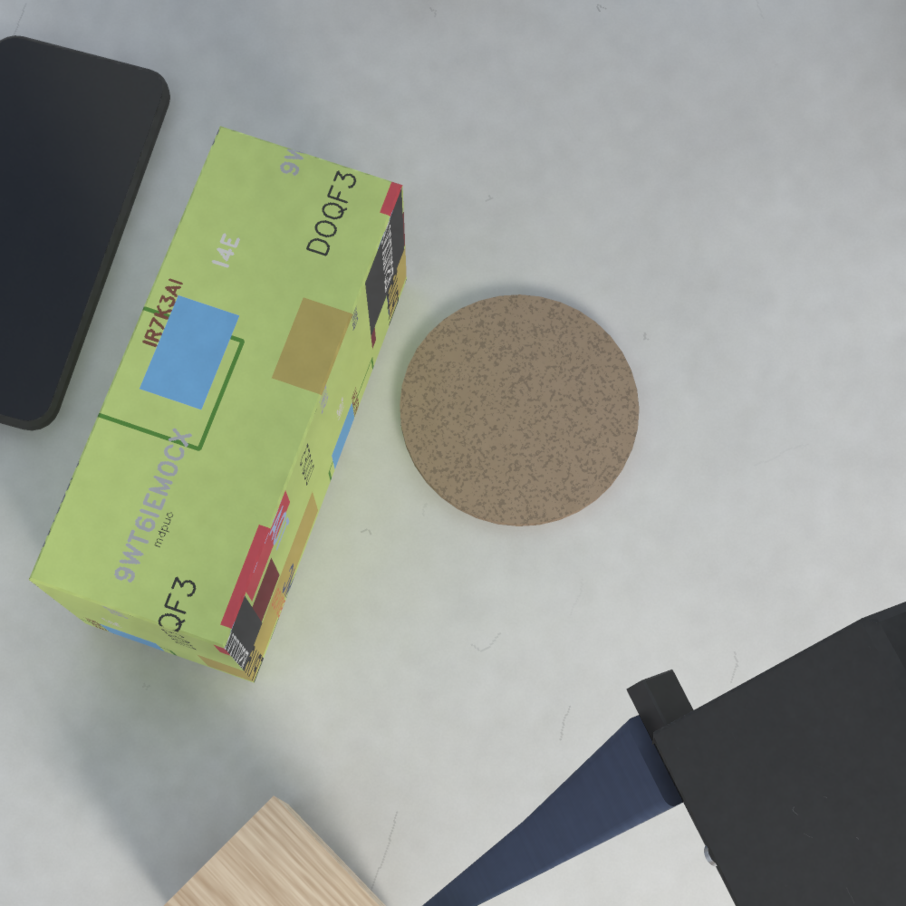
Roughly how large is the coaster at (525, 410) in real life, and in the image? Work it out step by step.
Physical size ≈ 8.9 cm
Edges: (400, 397), (637, 423)
Size in pixels = √((637 − 400)² + (423 − 397)²) = 238 px
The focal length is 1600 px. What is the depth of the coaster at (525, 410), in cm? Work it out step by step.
Depth = focal length × physical size / size in pixels = 1600 × 8.9 / 238 = 59.8 cm
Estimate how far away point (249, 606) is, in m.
0.51
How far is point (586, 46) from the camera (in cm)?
64.7
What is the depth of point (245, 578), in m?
0.50
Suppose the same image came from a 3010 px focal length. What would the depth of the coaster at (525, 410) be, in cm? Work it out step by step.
Depth = focal length × physical size / size in pixels = 3010 × 8.9 / 238 = 112.6 cm
